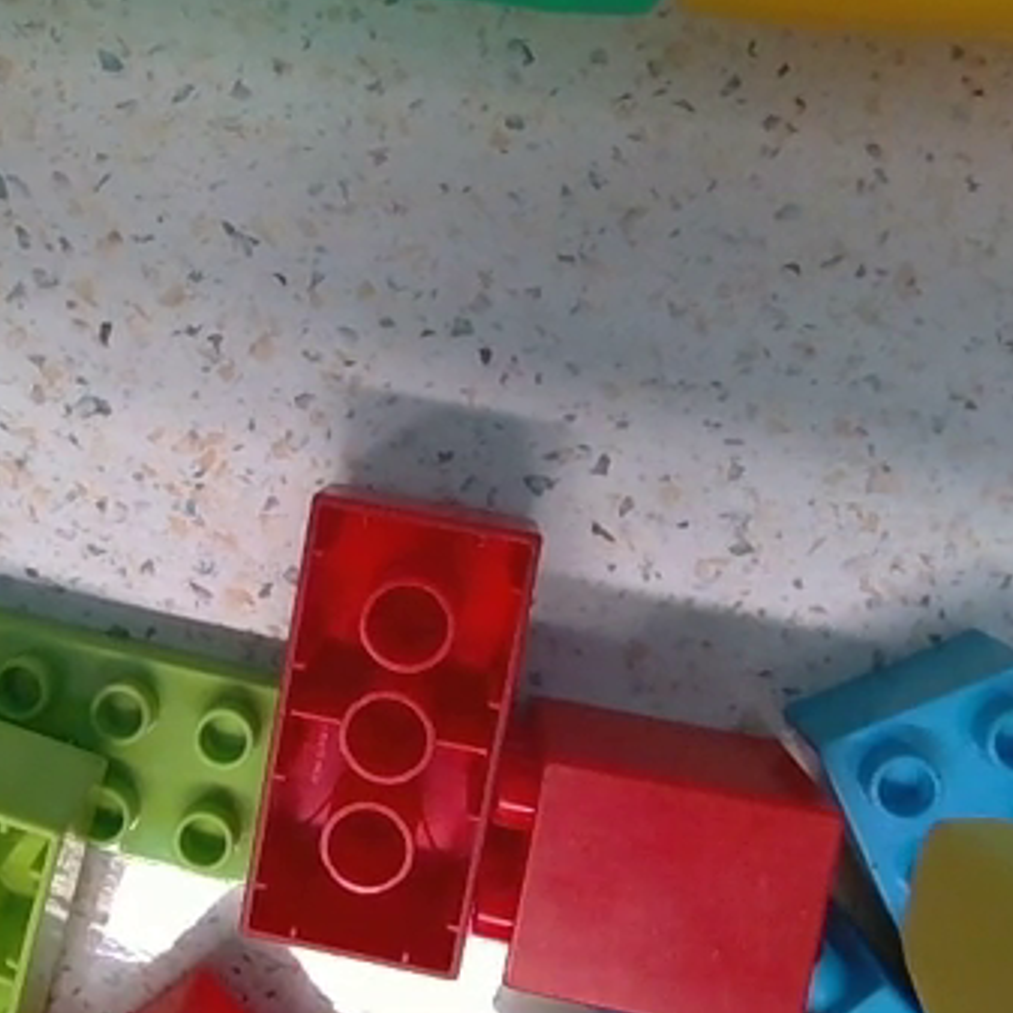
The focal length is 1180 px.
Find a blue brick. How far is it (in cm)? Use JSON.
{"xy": [957, 731], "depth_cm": 15.7}
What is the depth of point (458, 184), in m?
0.179
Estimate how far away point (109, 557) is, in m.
0.189
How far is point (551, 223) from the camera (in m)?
0.178
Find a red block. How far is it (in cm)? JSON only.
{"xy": [410, 614], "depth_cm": 16.3}
